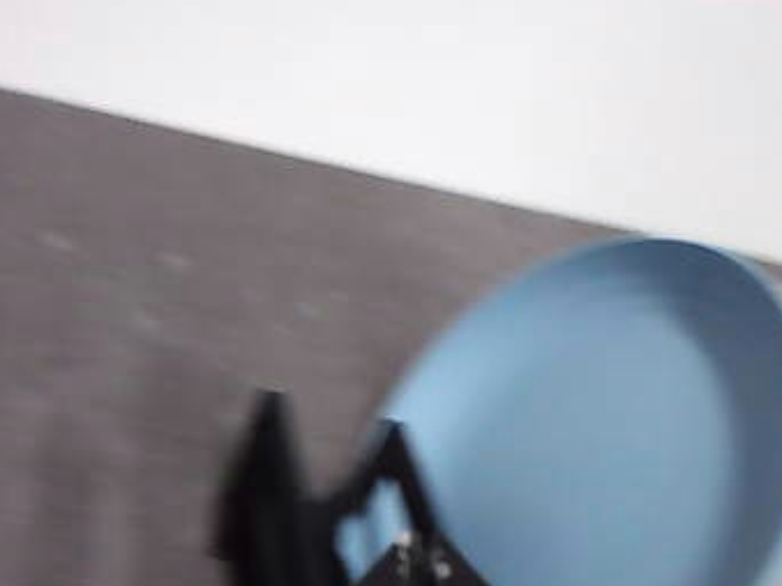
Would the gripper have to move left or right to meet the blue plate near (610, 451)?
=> right
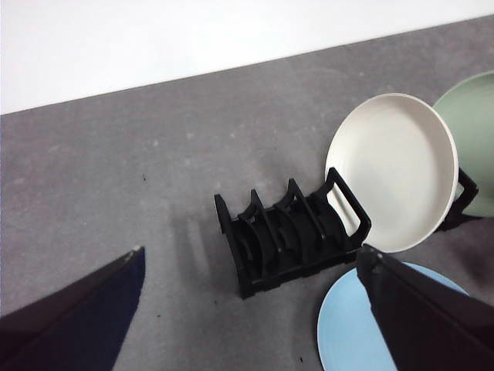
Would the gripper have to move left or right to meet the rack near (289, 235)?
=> right
